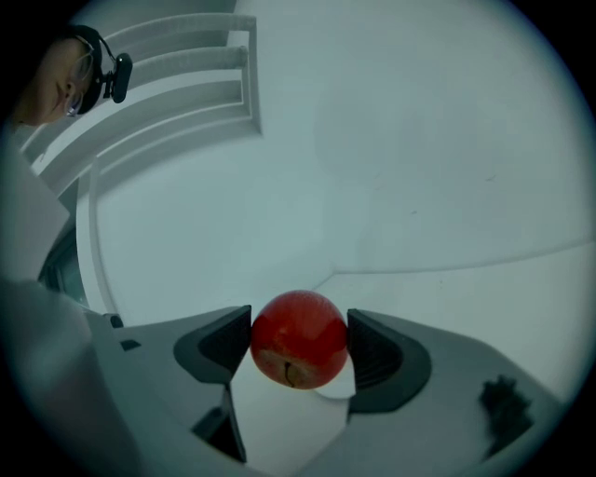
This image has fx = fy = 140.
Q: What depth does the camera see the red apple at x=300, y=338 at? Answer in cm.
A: 6.5 centimeters
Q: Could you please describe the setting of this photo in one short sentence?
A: It appears to be an indoor space with pale walls.
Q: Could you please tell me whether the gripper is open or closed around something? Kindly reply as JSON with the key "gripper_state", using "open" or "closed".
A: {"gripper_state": "closed"}
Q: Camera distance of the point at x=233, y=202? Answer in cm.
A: 53.7 centimeters
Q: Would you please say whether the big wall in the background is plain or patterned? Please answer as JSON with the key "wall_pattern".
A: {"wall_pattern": "plain"}
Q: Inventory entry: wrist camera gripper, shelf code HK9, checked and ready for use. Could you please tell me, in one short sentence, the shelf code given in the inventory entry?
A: The shelf code is HK9.
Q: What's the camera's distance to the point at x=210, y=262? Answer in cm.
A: 45.7 centimeters
